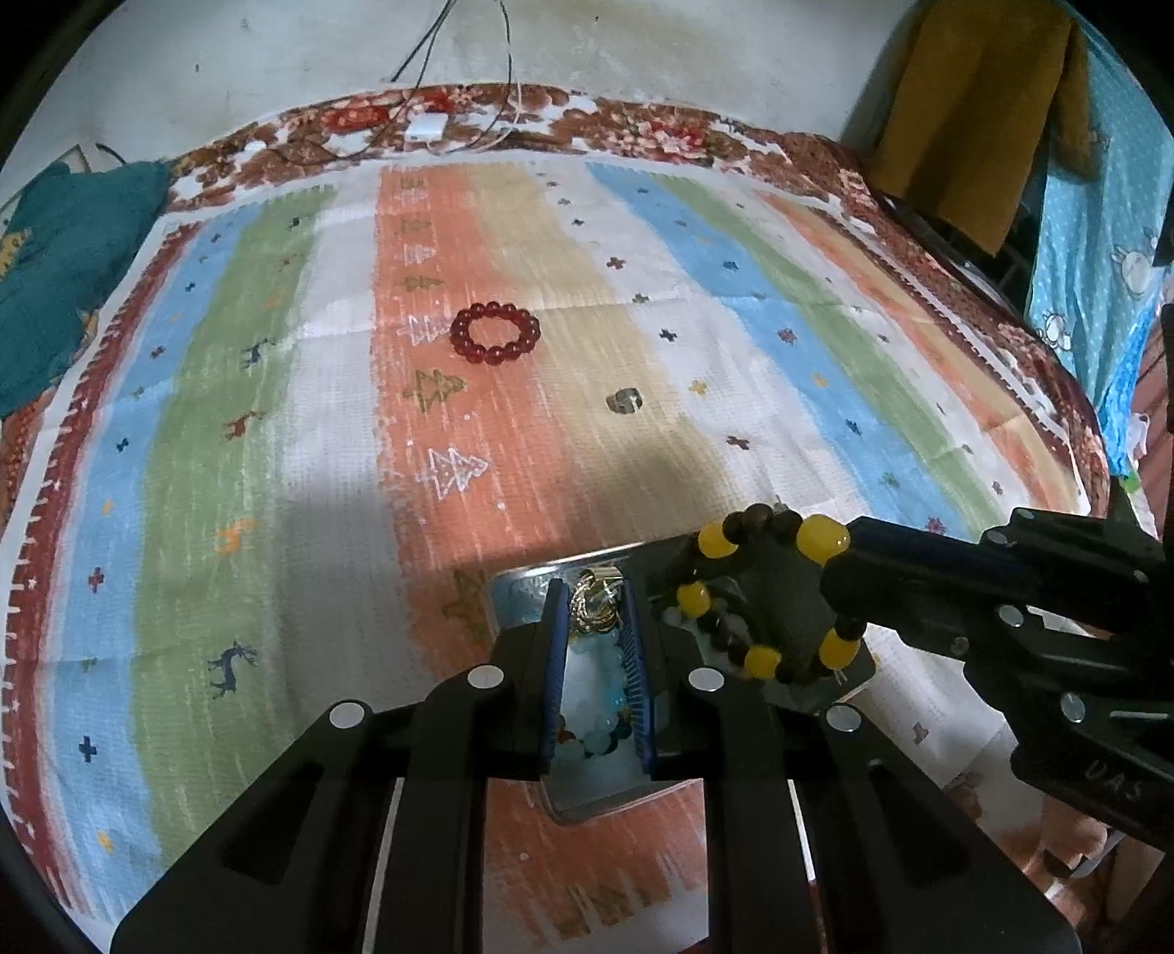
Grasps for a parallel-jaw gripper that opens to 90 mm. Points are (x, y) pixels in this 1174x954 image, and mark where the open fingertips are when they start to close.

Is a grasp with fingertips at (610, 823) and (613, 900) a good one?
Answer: No

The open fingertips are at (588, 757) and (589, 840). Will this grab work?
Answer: Yes

